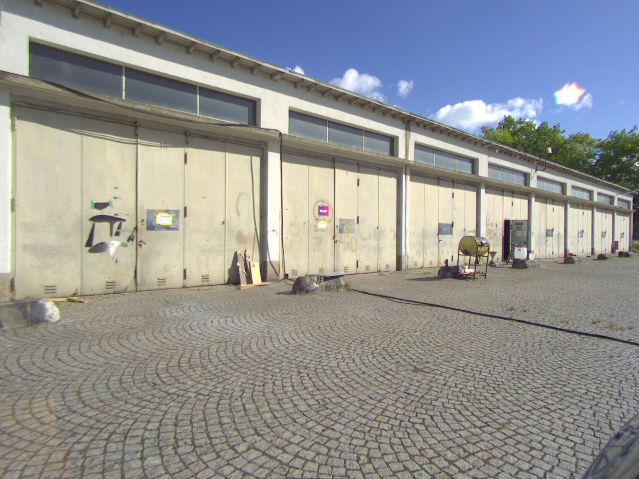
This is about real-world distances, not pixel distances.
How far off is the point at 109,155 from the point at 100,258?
210cm

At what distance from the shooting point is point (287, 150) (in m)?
11.3

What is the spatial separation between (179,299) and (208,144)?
3.89 meters

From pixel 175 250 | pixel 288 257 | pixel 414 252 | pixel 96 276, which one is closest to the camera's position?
pixel 96 276

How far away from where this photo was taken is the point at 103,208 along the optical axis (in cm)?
820

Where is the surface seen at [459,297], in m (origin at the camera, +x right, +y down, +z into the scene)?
(3.11, 1.25, 8.93)

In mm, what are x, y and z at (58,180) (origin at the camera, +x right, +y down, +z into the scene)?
(-5125, -1110, 7672)

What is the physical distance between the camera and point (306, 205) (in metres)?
11.9

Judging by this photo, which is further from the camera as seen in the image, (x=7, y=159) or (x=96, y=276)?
(x=96, y=276)

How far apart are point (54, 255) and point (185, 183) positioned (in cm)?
309

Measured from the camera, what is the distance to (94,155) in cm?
808

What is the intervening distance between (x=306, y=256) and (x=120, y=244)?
5179 mm

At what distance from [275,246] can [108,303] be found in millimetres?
4606

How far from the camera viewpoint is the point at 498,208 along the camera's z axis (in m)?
20.0

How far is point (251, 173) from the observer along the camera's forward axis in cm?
1055

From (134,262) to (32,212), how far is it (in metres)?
2.08

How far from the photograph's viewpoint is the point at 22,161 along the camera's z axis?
7286 mm

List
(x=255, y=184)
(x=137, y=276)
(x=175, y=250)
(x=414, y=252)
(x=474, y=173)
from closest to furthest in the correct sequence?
(x=137, y=276), (x=175, y=250), (x=255, y=184), (x=414, y=252), (x=474, y=173)

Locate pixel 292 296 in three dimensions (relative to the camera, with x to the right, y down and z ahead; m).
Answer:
(-0.58, 1.16, 8.35)

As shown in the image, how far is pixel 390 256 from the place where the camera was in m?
14.5

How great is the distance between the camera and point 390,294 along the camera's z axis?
357 inches

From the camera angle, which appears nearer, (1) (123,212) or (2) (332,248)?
(1) (123,212)
